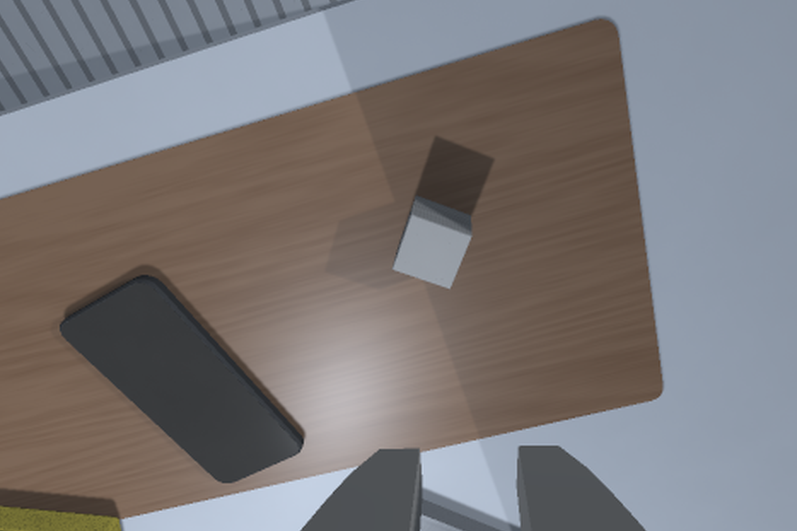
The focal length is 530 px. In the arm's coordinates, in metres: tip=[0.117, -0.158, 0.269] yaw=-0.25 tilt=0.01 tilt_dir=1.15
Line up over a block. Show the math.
Block: pixel (432, 243)
Going straight down, the gripper lands at: (463, 180)
Gap right in the picture ≈ -0.017 m
Gap up in the picture ≈ -0.024 m
Picture right, in the arm's axes = (cos(yaw), sin(yaw)) = (cos(-0.25), sin(-0.25)) = (0.969, -0.247)
Picture up, in the arm's axes = (-sin(yaw), cos(yaw)) = (0.247, 0.969)
Move = gap right × picture right + gap up × picture up = -0.017 × (0.969, -0.247) + (-0.024) × (0.247, 0.969) = (-0.022, -0.019) m
Target = tip + move = (0.117, -0.158) + (-0.022, -0.019) = (0.095, -0.177) m
Length of the move = √((-0.022)² + (-0.019)²) = 0.029 m
Already lined up (within 0.02 m)? 0.029 ≥ 0.02, so no
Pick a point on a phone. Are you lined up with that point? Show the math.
Phone: pixel (181, 379)
Going straight down, the gripper lands at: (463, 180)
Gap right in the picture ≈ -0.180 m
Gap up in the picture ≈ -0.122 m
Picture right, in the arm's axes = (cos(yaw), sin(yaw)) = (cos(-0.25), sin(-0.25)) = (0.969, -0.247)
Picture up, in the arm's axes = (-sin(yaw), cos(yaw)) = (0.247, 0.969)
Move = gap right × picture right + gap up × picture up = -0.180 × (0.969, -0.247) + (-0.122) × (0.247, 0.969) = (-0.205, -0.074) m
Target = tip + move = (0.117, -0.158) + (-0.205, -0.074) = (-0.088, -0.232) m
Length of the move = √((-0.205)² + (-0.074)²) = 0.218 m
Lined up (within 0.02 m)? 0.218 ≥ 0.02, so no
